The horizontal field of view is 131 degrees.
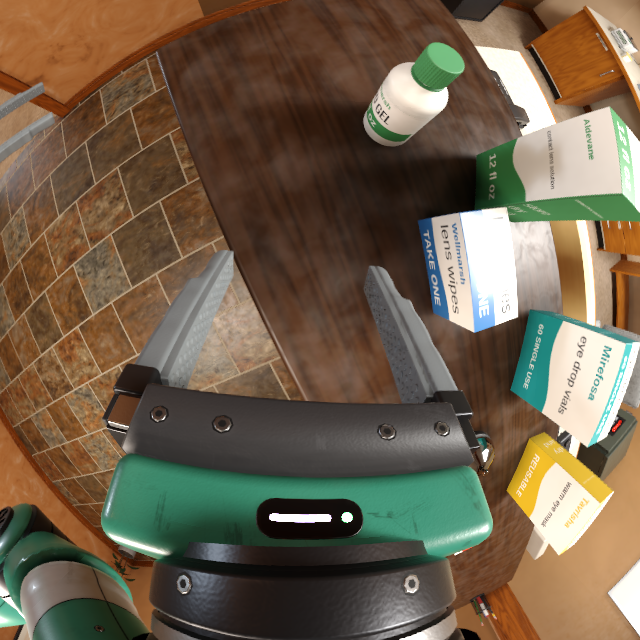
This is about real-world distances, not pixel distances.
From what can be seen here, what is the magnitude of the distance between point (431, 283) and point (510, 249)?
10.1cm

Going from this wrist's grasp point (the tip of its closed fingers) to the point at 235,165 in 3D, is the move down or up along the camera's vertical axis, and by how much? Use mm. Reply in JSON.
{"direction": "up", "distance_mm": 132}

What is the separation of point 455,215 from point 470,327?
0.104m

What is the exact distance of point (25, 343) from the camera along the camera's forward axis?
1236 mm

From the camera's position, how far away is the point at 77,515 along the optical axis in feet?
5.291

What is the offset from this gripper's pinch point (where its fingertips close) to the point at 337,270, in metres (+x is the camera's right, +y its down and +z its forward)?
(0.030, -0.022, 0.126)

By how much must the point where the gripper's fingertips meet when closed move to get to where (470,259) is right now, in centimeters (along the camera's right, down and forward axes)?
(14.2, -2.2, 5.0)

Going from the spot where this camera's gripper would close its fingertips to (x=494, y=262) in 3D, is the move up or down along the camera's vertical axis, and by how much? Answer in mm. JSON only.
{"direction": "up", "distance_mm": 22}

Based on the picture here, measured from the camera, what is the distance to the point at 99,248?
3.904 ft

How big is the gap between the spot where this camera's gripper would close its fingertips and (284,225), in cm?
13.1

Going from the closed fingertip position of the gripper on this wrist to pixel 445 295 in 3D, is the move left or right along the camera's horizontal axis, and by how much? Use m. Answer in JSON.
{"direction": "right", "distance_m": 0.143}

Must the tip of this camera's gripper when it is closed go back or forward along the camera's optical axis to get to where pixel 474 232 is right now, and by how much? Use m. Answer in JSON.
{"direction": "forward", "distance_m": 0.044}

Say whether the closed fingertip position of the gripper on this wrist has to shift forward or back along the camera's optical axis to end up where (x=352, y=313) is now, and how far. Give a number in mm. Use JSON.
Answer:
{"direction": "forward", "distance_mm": 139}

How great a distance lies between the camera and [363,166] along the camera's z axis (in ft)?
0.874

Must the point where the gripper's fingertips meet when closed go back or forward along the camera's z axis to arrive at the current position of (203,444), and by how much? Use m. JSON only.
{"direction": "back", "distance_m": 0.115}

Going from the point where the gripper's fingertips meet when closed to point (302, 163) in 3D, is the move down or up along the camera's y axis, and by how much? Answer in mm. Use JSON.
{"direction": "up", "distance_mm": 133}

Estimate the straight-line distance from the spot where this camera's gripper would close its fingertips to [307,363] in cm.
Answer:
16.8

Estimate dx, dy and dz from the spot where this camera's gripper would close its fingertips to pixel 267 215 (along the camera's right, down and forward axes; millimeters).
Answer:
(-42, -77, 105)

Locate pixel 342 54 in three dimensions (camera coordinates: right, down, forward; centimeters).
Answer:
(2.7, -31.8, 22.6)

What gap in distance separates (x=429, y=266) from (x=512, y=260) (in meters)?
0.095
